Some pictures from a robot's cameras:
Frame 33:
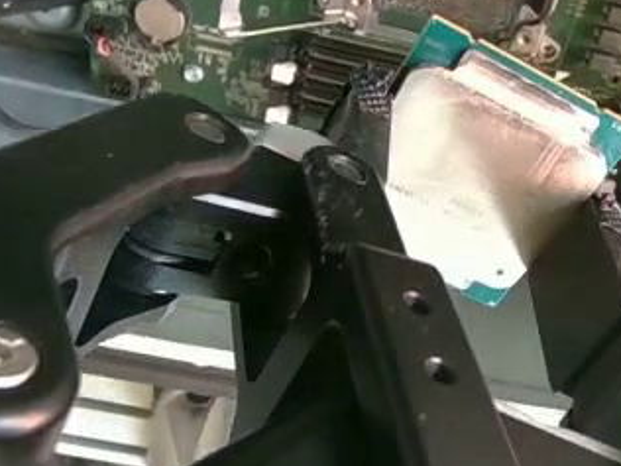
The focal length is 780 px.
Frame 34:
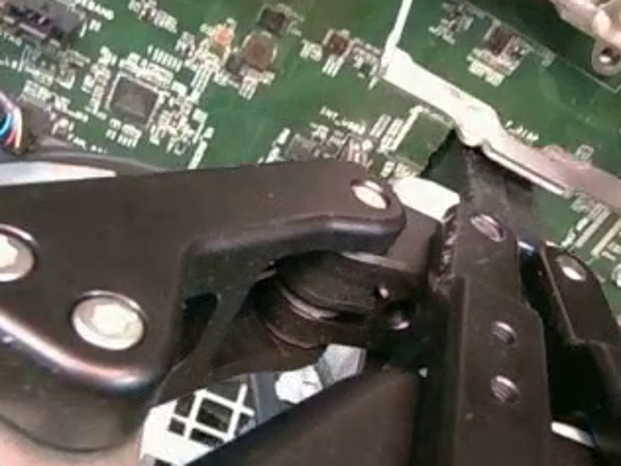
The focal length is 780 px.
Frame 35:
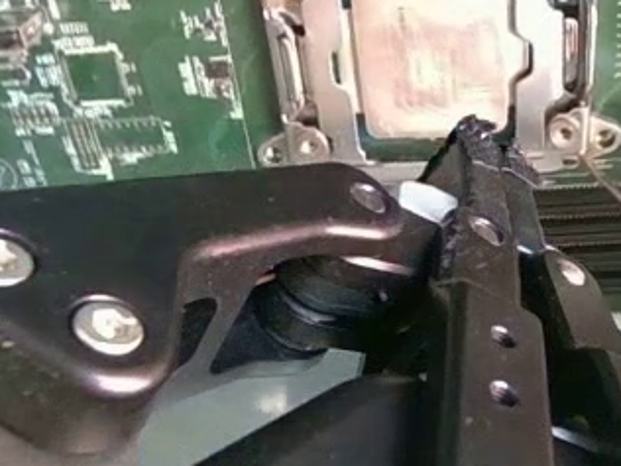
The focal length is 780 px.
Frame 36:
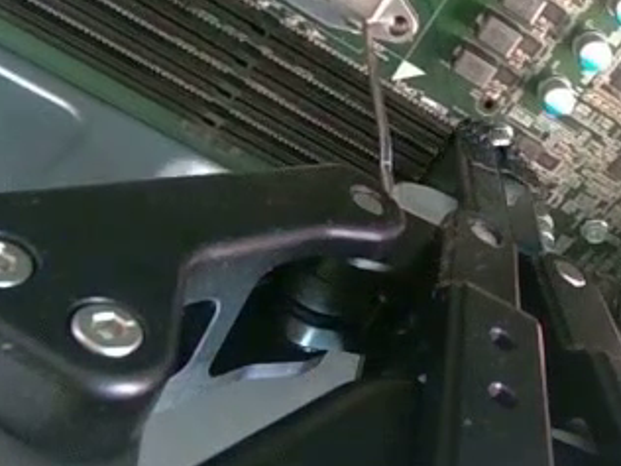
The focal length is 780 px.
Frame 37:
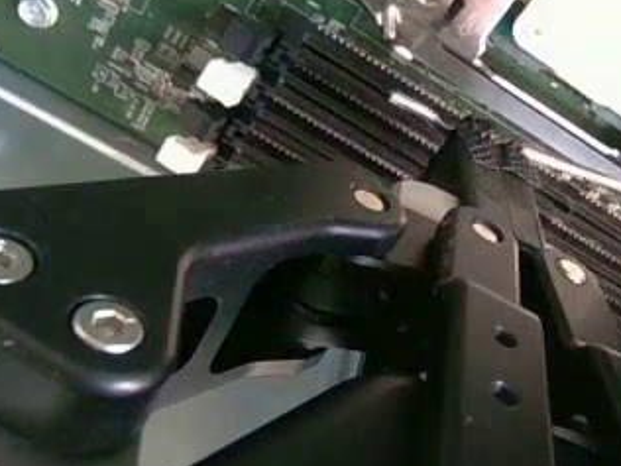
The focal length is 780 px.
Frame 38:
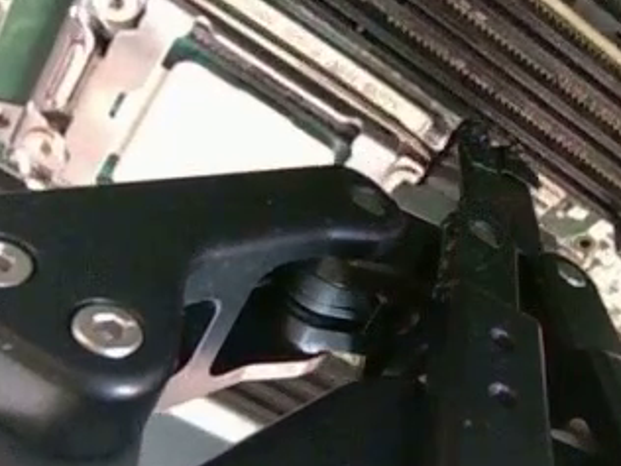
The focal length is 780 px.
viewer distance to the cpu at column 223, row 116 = 6.6 inches
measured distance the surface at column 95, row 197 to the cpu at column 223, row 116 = 3.2 inches
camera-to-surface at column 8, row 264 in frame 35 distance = 2.9 inches
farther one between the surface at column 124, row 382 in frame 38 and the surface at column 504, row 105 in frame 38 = the surface at column 504, row 105 in frame 38
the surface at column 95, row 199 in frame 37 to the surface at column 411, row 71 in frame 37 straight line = 3.6 inches
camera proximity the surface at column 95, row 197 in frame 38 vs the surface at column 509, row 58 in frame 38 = the surface at column 95, row 197 in frame 38
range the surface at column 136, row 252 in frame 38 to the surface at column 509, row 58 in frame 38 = 3.7 inches
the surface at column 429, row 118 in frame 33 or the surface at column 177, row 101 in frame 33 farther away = the surface at column 429, row 118 in frame 33
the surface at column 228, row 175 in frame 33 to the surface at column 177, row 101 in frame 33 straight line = 0.5 inches
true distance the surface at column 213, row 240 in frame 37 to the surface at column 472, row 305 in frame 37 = 1.2 inches
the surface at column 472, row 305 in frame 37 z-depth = 3.7 inches
